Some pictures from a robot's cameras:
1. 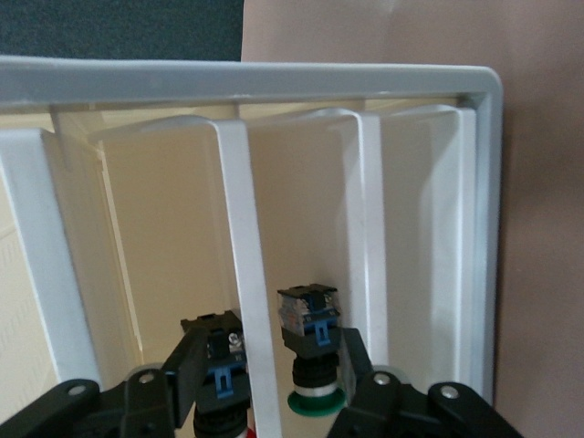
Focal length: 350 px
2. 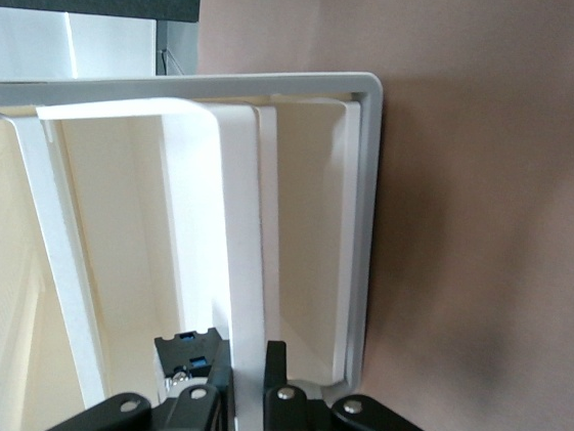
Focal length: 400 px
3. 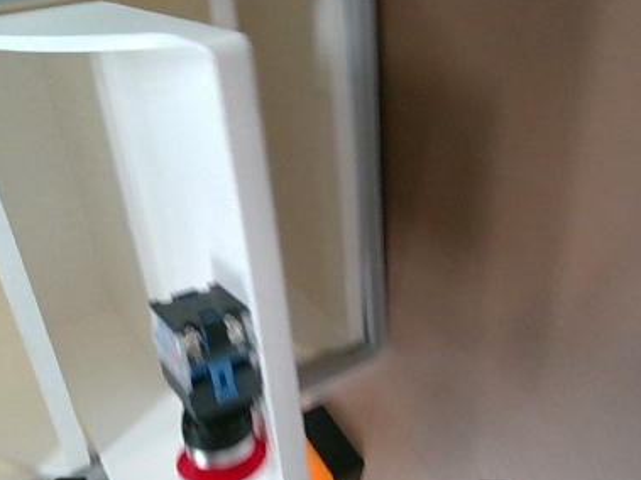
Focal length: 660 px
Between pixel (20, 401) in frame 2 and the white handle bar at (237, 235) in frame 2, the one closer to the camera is the white handle bar at (237, 235) in frame 2.
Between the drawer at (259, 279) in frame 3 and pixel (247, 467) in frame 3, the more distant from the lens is pixel (247, 467) in frame 3.
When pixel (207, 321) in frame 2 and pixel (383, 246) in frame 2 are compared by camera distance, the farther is pixel (383, 246) in frame 2.
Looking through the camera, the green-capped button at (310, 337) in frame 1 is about 219 millimetres away.
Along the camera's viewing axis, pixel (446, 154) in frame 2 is 253 millimetres out.
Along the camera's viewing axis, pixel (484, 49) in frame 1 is 207 millimetres out.
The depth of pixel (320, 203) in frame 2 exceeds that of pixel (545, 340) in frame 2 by 137 millimetres.
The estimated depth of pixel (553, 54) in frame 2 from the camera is 193 millimetres.
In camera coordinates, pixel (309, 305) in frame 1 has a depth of 221 millimetres.
